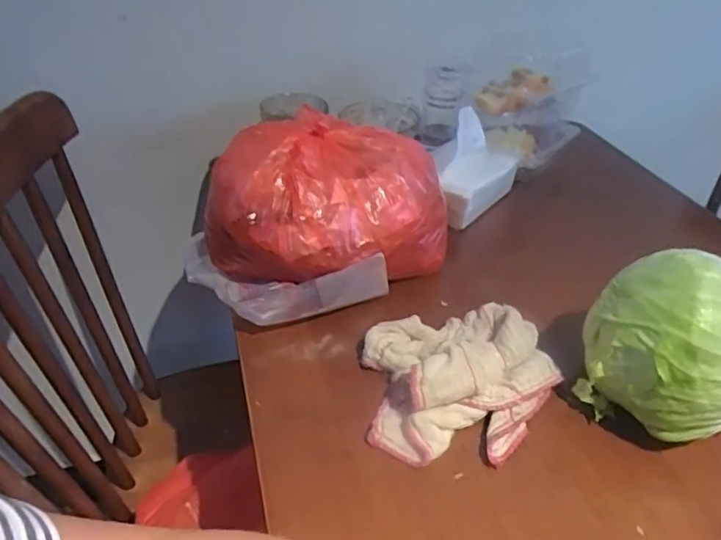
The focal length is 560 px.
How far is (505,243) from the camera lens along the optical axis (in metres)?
0.703

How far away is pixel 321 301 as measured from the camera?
522 mm

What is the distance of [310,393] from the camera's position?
0.469 metres

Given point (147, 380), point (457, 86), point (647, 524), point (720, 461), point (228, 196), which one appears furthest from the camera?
point (147, 380)

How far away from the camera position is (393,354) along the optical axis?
48.0 cm

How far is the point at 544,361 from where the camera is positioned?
0.473 metres

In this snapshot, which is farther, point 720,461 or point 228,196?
point 228,196

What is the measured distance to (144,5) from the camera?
593mm

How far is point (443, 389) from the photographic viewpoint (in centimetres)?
42.8

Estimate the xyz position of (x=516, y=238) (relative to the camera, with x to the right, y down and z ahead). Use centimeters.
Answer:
(19.8, -4.0, 71.5)

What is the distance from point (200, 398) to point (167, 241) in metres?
0.304

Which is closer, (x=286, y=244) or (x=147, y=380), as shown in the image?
(x=286, y=244)

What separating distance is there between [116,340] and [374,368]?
0.485m

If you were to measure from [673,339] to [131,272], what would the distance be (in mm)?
970

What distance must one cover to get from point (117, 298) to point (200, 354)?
21.6 cm

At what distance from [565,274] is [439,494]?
405 millimetres

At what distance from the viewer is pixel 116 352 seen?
806mm

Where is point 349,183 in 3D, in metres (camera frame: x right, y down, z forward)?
(-0.010, -0.080, 0.516)

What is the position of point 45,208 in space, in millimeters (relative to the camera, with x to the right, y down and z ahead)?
(-360, -71, 644)

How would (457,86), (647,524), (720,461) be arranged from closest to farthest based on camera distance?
(647,524), (720,461), (457,86)

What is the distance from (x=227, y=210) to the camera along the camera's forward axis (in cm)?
52.7

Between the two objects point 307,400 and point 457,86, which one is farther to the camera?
point 457,86

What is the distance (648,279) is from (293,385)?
28.9cm
